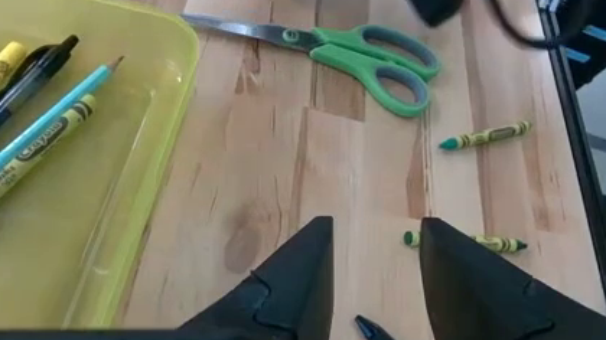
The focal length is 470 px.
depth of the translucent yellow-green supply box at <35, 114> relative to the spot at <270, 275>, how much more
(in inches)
Approximately 7.0 inches
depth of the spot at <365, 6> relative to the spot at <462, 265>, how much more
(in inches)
Approximately 11.6 inches
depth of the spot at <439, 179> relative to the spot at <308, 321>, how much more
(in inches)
Approximately 9.6 inches
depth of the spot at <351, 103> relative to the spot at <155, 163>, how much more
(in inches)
Approximately 2.6 inches
